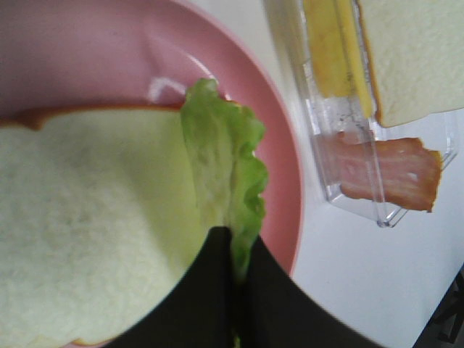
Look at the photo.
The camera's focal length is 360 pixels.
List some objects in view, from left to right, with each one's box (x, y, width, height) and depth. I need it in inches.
- white bread slice: [0, 109, 207, 239]; 5.6 in
- pink plate: [0, 0, 302, 272]; 5.9 in
- clear plastic container: [264, 0, 194, 227]; 9.5 in
- bacon slice: [332, 137, 110, 75]; 8.4 in
- white bread slice: [358, 0, 106, 127]; 10.7 in

